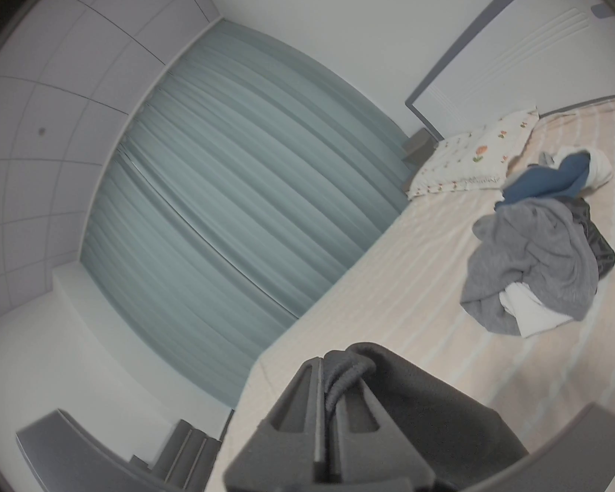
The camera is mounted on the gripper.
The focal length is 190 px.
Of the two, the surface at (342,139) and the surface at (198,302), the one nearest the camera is the surface at (342,139).
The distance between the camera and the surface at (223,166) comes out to 1.4 m.
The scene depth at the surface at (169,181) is 1.4 m.
